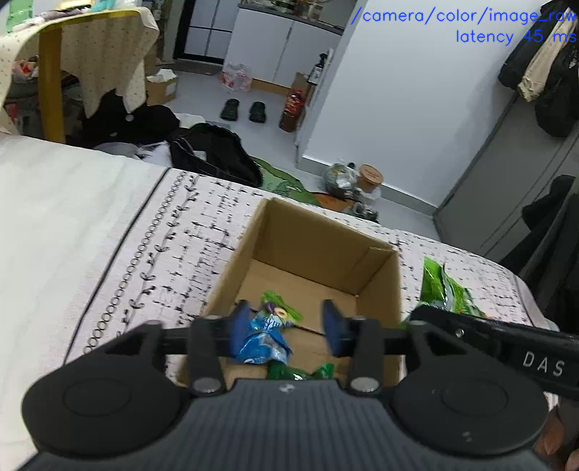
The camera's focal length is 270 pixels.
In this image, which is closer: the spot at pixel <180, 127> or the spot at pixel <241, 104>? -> The spot at pixel <180, 127>
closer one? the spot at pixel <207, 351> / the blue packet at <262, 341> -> The spot at pixel <207, 351>
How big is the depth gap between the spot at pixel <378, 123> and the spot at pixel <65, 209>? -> 908 millimetres
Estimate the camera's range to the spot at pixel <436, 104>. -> 1064 millimetres
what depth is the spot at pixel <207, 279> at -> 299 millimetres
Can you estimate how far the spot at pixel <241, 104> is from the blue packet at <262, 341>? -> 1934 millimetres
